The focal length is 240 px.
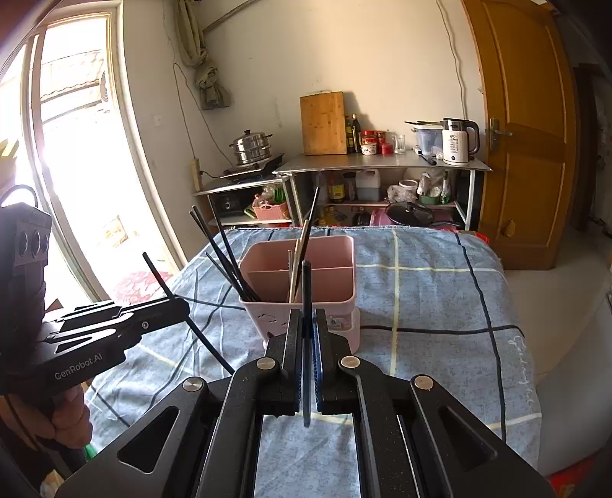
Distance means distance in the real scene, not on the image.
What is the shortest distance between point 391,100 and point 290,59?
2.457 feet

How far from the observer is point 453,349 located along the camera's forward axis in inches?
10.56

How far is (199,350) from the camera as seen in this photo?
0.36 m

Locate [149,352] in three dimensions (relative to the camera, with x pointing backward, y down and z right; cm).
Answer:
(-36.3, 18.7, -30.5)

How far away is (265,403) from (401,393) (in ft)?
0.15

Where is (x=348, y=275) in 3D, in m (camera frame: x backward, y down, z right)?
(-0.290, 0.023, 0.054)

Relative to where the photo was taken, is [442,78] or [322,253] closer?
[322,253]

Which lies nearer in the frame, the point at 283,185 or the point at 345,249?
the point at 345,249

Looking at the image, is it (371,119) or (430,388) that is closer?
(430,388)

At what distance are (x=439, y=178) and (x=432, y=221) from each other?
1.180 feet

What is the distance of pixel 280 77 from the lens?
130.9 centimetres

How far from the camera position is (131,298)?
174.8 centimetres

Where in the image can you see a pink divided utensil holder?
(337, 264)

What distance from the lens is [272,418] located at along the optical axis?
24.7 centimetres

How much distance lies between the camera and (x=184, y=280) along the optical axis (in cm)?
54.6

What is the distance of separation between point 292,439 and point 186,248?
5.100 feet

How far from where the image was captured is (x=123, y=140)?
3.304 feet

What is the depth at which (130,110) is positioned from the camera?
2.997ft
